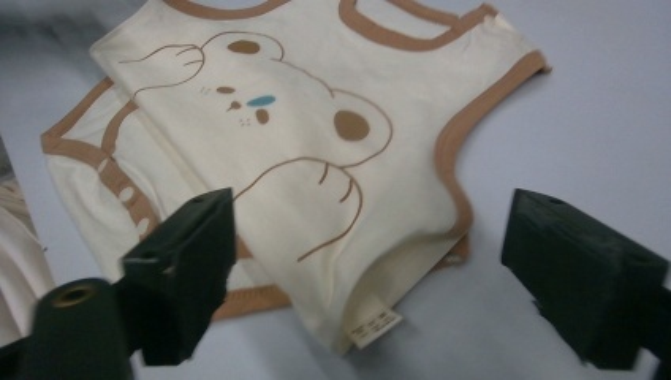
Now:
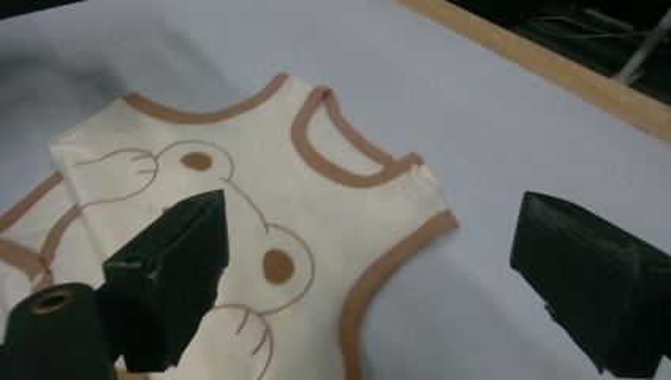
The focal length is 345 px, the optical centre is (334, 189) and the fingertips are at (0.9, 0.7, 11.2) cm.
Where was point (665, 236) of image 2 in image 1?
out of view
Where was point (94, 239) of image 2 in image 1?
[151, 122]
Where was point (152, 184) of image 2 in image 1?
[202, 71]
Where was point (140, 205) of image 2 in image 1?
[193, 88]
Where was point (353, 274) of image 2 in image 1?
[437, 125]
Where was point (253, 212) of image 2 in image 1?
[314, 82]
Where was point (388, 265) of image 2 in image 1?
[476, 112]
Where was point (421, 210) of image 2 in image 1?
[505, 56]
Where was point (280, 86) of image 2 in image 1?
out of view
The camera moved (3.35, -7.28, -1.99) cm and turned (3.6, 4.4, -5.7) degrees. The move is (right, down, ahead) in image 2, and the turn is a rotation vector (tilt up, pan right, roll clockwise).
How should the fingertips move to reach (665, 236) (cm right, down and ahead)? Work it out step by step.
Match in image 1: out of view, so can't triangulate
Depth: about 24.1 cm
Right of the camera: about 23.3 cm
Down from the camera: about 3.3 cm
Offset = (right, down, depth) - fingertips = (23.3, 3.3, 24.1) - (0.9, 0.7, 11.2) = (22.4, 2.6, 12.9) cm
Would closing now pinch that exact spot? no
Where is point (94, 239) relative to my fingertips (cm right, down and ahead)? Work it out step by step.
Match in image 1: (151, 122)
Lens distortion: small
Corrected for the turn = (151, 122) rotated by (-3.6, -4.4, 5.7) degrees = (125, 122)
Parallax in y = 122 - 239 = -117 px
Pixels from centre = 122 - 189 = -67 px
Depth = (focal length * move down - pixels from centre * move ahead) / parallax = (345 * (-7.28) - (-67) * (-1.99)) / (-117) = (-2511.6 - 133.33) / (-117) = -2644.93 / (-117) = 22.6 cm
Right of the camera: about -15.9 cm
Down from the camera: about 3.3 cm
Offset = (right, down, depth) - fingertips = (-15.9, 3.3, 22.6) - (0.9, 0.7, 11.2) = (-16.8, 2.6, 11.4) cm
Would closing now pinch that exact spot? no
